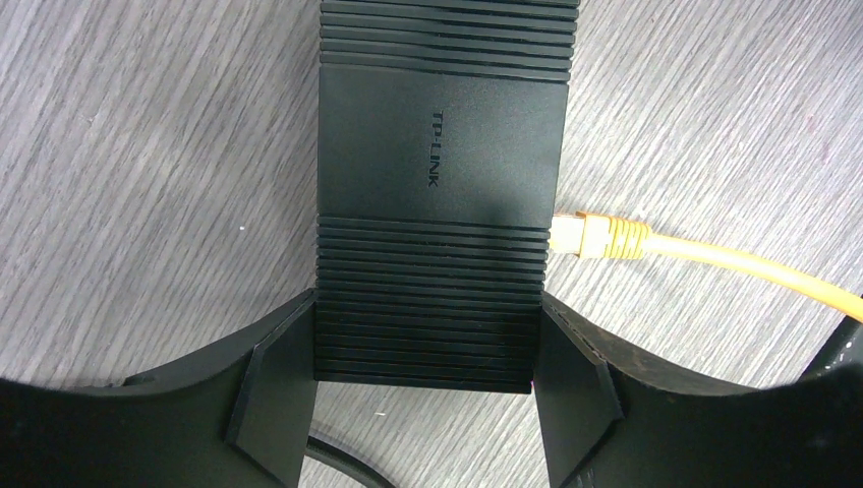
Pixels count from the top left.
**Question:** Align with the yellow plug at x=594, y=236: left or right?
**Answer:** right

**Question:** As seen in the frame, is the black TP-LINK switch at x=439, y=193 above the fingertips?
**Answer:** yes

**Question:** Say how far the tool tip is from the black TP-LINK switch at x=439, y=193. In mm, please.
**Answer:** 45 millimeters

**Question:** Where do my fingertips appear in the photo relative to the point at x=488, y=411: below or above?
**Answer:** above

